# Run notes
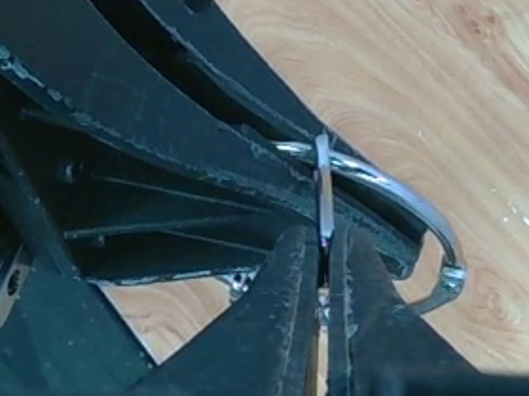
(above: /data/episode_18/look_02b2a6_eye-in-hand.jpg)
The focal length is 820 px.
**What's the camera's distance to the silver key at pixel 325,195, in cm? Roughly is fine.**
17 cm

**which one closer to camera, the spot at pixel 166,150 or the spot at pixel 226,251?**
The spot at pixel 166,150

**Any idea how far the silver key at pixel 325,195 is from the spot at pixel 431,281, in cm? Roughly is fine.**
30 cm

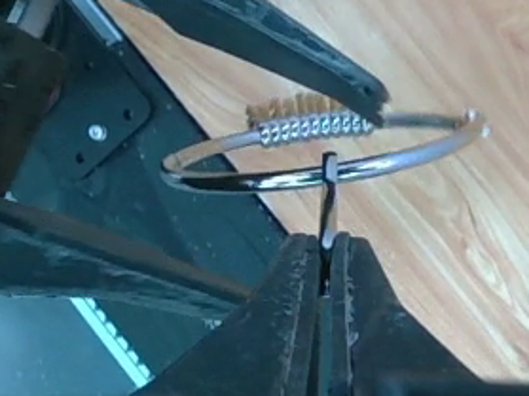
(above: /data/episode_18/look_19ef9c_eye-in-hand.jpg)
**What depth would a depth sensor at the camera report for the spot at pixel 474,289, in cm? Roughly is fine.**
46 cm

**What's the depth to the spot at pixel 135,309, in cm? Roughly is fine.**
50 cm

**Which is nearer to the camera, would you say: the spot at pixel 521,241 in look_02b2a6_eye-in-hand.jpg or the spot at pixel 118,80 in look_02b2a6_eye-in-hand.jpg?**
The spot at pixel 118,80 in look_02b2a6_eye-in-hand.jpg

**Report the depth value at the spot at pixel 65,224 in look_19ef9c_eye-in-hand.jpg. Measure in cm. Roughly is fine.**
17 cm

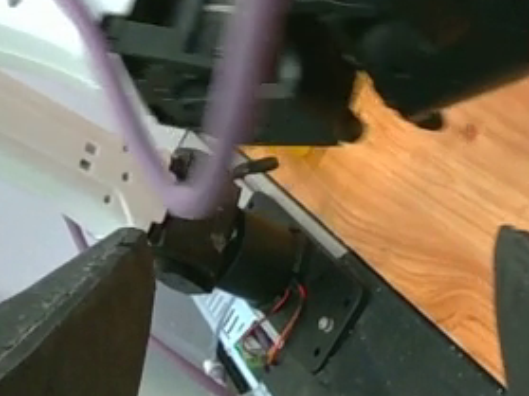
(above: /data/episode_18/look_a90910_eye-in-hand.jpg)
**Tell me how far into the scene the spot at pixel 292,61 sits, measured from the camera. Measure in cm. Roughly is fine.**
25 cm

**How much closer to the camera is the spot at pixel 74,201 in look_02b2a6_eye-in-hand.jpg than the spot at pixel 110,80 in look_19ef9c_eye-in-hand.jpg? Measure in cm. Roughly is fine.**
33 cm

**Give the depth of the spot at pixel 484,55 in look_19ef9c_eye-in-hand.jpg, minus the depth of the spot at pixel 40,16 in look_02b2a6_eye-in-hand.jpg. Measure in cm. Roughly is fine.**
33 cm

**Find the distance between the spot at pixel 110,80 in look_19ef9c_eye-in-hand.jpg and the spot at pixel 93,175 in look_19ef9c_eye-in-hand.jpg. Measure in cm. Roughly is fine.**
6 cm

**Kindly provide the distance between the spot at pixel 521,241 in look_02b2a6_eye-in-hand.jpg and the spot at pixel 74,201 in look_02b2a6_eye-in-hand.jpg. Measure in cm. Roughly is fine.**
34 cm

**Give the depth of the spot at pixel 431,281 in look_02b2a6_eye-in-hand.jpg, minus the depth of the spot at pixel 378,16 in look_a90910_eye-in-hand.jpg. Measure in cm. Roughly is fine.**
23 cm

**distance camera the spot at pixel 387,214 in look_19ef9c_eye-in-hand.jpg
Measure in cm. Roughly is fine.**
47 cm

